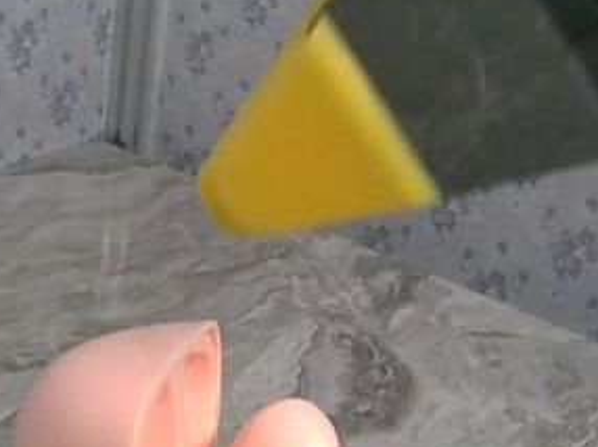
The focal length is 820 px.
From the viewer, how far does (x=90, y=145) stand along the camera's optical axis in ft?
2.722

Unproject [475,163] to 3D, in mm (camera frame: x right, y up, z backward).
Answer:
(27, 9, -132)

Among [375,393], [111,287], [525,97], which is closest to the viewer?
[525,97]

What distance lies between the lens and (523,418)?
1.781 feet

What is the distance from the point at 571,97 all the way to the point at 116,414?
95mm

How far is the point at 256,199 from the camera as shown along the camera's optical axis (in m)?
0.141

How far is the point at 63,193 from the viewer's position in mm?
712

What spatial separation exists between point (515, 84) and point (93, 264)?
20.43 inches

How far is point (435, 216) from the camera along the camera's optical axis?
79.0 centimetres

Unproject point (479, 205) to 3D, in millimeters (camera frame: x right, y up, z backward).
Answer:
(164, 15, -767)

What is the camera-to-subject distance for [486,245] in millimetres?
773

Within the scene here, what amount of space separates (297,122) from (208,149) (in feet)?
2.516

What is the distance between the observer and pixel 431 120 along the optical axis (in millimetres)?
131

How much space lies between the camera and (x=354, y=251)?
725 mm

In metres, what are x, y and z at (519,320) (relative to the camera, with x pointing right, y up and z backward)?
(0.174, -0.078, -0.666)

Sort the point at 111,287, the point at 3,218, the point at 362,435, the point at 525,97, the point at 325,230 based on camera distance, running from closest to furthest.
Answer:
the point at 525,97 → the point at 362,435 → the point at 111,287 → the point at 3,218 → the point at 325,230

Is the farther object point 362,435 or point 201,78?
point 201,78

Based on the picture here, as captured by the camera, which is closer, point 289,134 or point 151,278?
point 289,134

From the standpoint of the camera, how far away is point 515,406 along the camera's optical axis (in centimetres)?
55.4

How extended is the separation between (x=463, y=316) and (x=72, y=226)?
0.322 meters

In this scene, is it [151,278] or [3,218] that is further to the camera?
[3,218]

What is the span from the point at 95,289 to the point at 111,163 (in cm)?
24.0

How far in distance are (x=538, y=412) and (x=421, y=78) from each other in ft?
1.534
